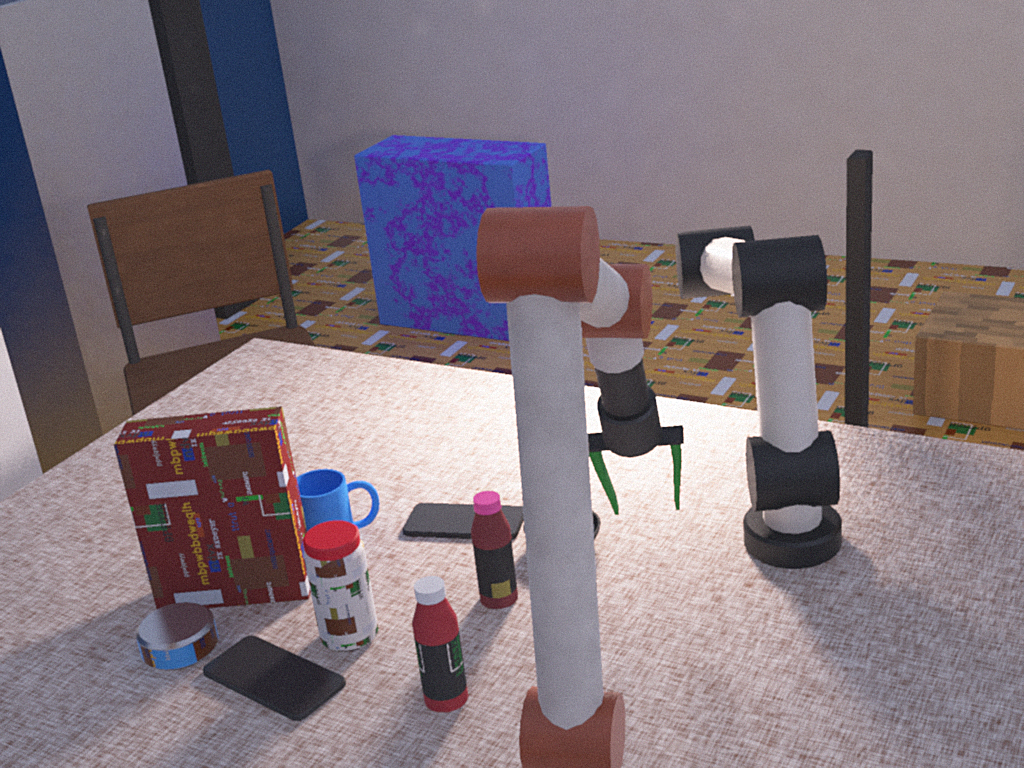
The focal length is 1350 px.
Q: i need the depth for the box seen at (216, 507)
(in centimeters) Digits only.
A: 150
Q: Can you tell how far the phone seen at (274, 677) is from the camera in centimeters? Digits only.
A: 142
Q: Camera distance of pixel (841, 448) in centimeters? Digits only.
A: 174
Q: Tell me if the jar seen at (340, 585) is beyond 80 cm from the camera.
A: yes
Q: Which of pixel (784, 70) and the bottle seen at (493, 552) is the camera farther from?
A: pixel (784, 70)
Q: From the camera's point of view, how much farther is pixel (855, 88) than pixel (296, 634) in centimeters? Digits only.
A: 280
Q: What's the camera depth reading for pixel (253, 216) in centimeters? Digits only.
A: 314
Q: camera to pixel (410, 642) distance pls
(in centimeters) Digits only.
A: 146
